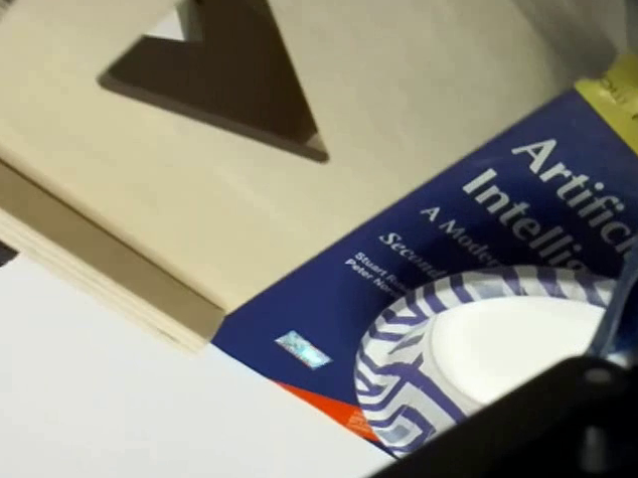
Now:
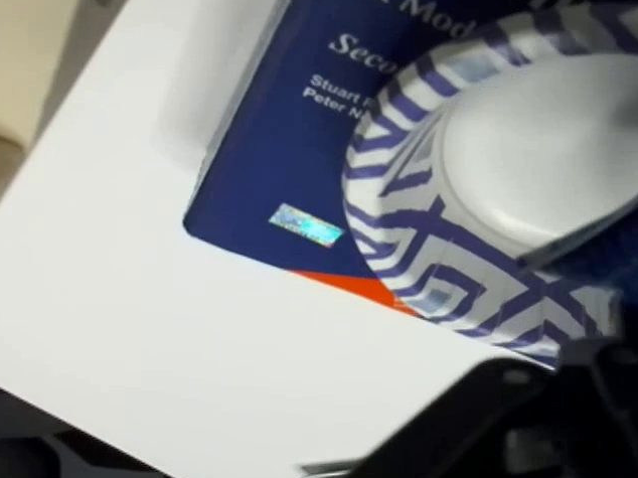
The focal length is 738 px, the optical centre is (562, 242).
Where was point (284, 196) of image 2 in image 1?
[297, 327]
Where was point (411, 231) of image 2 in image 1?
[396, 378]
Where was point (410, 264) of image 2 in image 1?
[388, 403]
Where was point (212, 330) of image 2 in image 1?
[155, 407]
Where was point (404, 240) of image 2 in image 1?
[390, 384]
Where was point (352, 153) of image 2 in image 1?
[381, 321]
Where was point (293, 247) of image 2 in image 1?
[286, 364]
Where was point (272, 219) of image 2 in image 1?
[277, 340]
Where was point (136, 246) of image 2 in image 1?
[124, 323]
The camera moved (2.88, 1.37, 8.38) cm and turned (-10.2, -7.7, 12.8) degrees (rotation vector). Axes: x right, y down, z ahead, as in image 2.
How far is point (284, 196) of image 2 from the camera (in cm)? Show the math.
Same point in image 1: (297, 327)
Lens distortion: small
Without the rotation = (297, 327) rotated by (10.2, 7.7, -12.8) degrees = (416, 239)
Parallax in x = 416 - 284 = 132 px
Pixels from centre = 416 - 562 = -146 px
Depth = (focal length * move right - pixels from centre * move ahead) / parallax = (738 * 2.88 - (-146) * 8.38) / 132 = (2125.44 - (-1223.48)) / 132 = 3348.92 / 132 = 25.4 cm
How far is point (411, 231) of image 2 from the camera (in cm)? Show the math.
Same point in image 1: (396, 378)
Lens distortion: small
Without the rotation = (396, 378) rotated by (10.2, 7.7, -12.8) degrees = (518, 266)
Parallax in x = 518 - 411 = 107 px
Pixels from centre = 518 - 562 = -44 px
Depth = (focal length * move right - pixels from centre * move ahead) / parallax = (738 * 2.88 - (-44) * 8.38) / 107 = (2125.44 - (-368.72)) / 107 = 2494.16 / 107 = 23.3 cm
